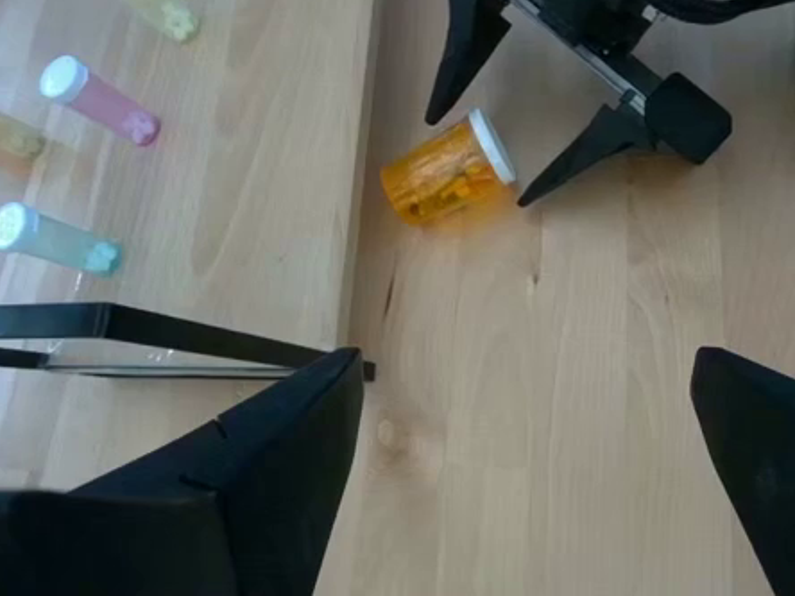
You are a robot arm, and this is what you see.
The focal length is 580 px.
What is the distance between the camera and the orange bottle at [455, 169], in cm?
approximately 31.3 centimetres
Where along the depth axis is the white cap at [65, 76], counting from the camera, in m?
approximately 0.321 metres
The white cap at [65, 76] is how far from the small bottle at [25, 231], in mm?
approximately 92 millimetres
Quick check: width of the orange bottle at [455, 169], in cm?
approximately 4.0 centimetres
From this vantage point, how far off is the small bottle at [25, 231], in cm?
approximately 29.9 centimetres
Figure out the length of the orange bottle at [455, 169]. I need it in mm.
approximately 68 millimetres
